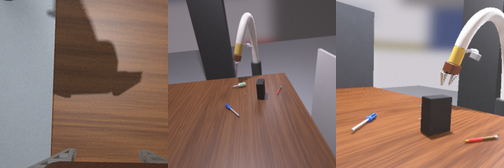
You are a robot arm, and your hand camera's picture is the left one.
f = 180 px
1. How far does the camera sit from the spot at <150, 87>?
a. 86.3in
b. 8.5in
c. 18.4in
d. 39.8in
b.
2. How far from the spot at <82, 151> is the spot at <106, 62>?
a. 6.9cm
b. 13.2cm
b.
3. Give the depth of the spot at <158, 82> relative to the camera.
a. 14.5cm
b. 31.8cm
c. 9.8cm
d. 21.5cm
d.
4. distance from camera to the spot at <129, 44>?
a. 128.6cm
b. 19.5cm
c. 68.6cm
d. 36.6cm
b.
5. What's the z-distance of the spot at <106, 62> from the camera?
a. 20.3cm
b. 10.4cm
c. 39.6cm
a.
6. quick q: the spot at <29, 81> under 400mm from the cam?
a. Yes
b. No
b.
